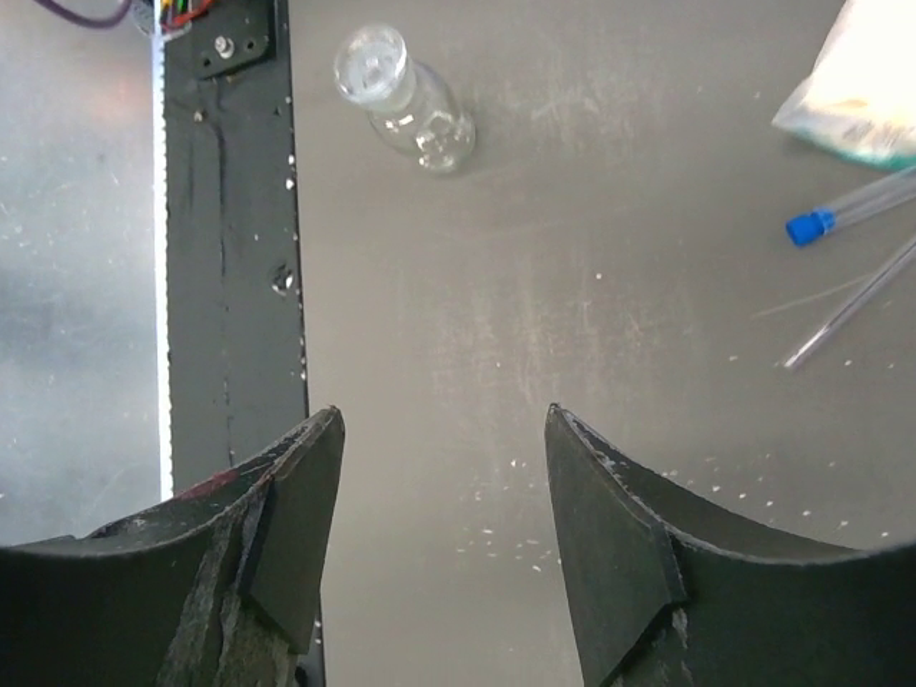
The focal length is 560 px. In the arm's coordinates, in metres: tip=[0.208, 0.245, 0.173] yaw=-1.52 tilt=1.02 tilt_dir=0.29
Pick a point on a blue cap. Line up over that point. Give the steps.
Blue cap: at (806, 228)
Spot straight below the gripper: (554, 415)
Offset right in the picture ≈ 0.122 m
Offset up in the picture ≈ 0.087 m
Picture right, in the arm's axes = (cos(yaw), sin(yaw)) = (cos(-1.52), sin(-1.52)) = (0.051, -0.999)
Picture up, in the arm's axes = (-sin(yaw), cos(yaw)) = (0.999, 0.051)
Move = offset right × picture right + offset up × picture up = 0.122 × (0.051, -0.999) + 0.087 × (0.999, 0.051) = (0.093, -0.117) m
Goal = tip + move = (0.208, 0.245) + (0.093, -0.117) = (0.301, 0.128) m
Length of the move = √(0.093² + (-0.117)²) = 0.149 m
Already lined up (within 0.02 m)? 0.149 ≥ 0.02, so no
